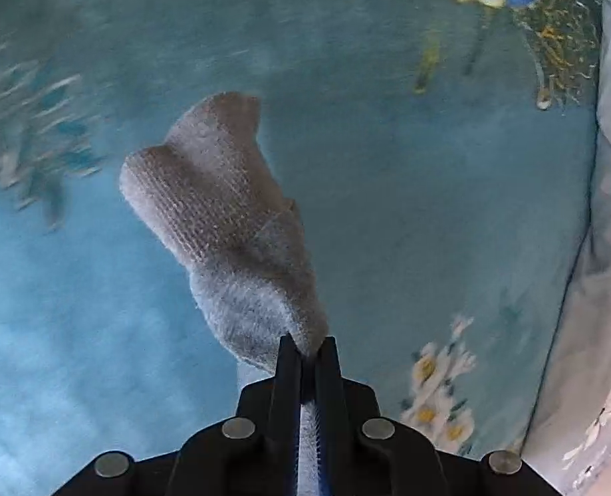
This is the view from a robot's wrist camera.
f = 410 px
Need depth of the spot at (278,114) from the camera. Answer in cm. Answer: Somewhere near 21.9 centimetres.
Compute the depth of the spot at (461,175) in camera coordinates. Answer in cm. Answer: Its depth is about 29.4 centimetres.
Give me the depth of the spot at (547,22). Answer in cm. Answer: Roughly 29.4 centimetres.
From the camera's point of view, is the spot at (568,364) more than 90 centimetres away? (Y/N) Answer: N
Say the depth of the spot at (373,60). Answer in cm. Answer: 23.4 centimetres from the camera.
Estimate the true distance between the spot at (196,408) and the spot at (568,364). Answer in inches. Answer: The distance is about 19.8 inches.
